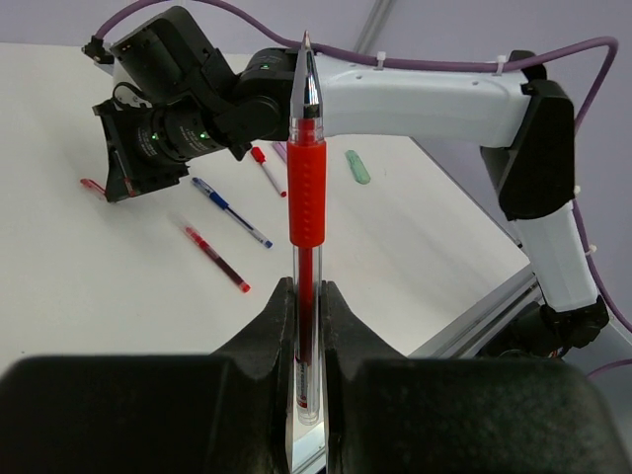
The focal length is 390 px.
Estimate, in the real 3D scene, the distance from the surface at [291, 53] to the surface at [193, 367].
35.5 centimeters.
Estimate how far from the lens the surface at [37, 106] is.
52.4 centimeters.
In terms of distance to the camera, which is greater: the surface at [192, 198] or the surface at [291, 53]?
The surface at [192, 198].
What distance is the surface at [193, 367] from the camera at?
3.4 centimeters.
